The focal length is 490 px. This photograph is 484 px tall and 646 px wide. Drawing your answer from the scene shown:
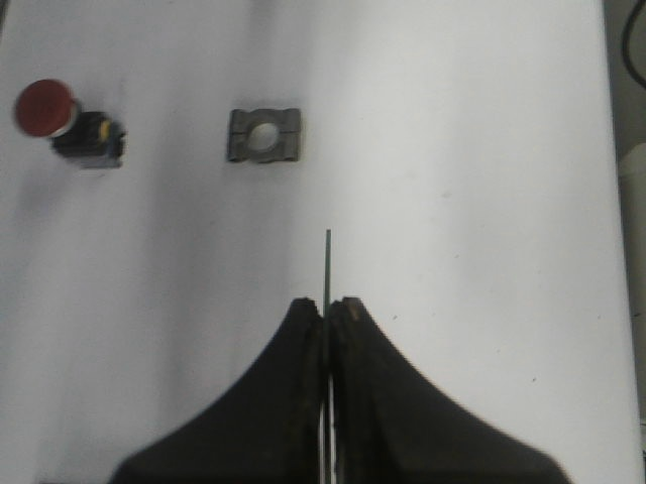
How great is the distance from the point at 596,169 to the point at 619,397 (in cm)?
14.5

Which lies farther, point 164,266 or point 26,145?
point 26,145

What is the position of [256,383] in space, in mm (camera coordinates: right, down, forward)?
(-11, 27, 82)

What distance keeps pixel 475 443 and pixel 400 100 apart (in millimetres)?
325

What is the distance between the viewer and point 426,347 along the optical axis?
0.320 metres

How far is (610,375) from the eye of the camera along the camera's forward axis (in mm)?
303

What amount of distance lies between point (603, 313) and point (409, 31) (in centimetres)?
23.8

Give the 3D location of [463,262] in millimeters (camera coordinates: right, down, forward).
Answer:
(93, 29, 330)

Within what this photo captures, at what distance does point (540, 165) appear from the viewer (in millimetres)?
339

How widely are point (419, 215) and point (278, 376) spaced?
269mm

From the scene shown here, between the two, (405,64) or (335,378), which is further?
(405,64)

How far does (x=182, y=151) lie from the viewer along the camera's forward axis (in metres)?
0.376

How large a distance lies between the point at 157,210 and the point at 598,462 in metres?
0.330

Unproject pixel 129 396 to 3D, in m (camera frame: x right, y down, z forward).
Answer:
(-0.132, 0.120, 0.338)

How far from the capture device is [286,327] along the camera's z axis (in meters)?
0.109

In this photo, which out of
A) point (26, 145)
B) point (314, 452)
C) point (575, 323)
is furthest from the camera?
point (26, 145)

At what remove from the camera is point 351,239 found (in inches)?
13.53

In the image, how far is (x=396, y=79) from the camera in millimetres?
368

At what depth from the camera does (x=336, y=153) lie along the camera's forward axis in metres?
0.360

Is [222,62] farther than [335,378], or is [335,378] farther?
[222,62]

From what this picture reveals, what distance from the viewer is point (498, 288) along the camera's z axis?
0.323m

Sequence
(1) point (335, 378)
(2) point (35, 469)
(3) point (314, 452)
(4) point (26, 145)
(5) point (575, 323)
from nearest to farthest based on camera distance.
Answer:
1. (3) point (314, 452)
2. (1) point (335, 378)
3. (5) point (575, 323)
4. (2) point (35, 469)
5. (4) point (26, 145)

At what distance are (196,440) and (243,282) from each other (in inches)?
11.31
